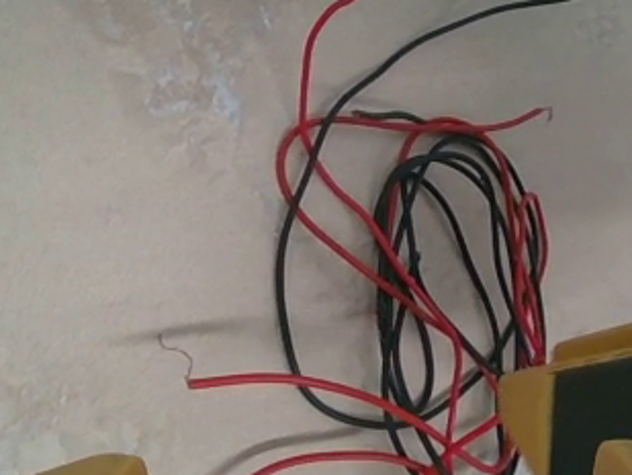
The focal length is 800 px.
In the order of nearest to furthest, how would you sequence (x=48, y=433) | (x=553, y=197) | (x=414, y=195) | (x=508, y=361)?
(x=48, y=433) → (x=414, y=195) → (x=508, y=361) → (x=553, y=197)

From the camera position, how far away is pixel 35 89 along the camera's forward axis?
27.3cm

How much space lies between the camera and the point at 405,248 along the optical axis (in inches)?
14.30

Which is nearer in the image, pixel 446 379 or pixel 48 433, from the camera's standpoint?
pixel 48 433

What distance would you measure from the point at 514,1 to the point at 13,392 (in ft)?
1.07

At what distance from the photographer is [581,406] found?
23.6cm

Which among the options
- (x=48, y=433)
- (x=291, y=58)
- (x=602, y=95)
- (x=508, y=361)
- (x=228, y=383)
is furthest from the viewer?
(x=602, y=95)

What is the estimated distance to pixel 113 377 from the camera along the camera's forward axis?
0.28 metres

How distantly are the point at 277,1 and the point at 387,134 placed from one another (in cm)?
7.8

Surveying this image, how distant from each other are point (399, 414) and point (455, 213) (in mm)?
104

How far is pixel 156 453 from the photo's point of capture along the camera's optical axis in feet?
0.93

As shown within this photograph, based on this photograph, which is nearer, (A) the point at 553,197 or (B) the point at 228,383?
(B) the point at 228,383

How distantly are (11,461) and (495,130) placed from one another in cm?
27.4

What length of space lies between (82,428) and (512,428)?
0.14 m

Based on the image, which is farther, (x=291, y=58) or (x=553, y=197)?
(x=553, y=197)

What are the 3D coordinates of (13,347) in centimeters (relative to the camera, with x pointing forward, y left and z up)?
(26.0, 9.6, -3.4)

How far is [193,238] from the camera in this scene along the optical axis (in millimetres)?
301

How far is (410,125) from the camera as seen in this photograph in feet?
1.21

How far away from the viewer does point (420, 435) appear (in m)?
0.34

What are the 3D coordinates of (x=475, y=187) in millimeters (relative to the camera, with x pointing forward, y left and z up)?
(397, -80, 25)

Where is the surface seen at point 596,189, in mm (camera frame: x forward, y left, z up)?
(457, -164, 28)

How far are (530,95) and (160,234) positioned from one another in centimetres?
23.7

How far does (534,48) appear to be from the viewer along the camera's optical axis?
0.44 metres
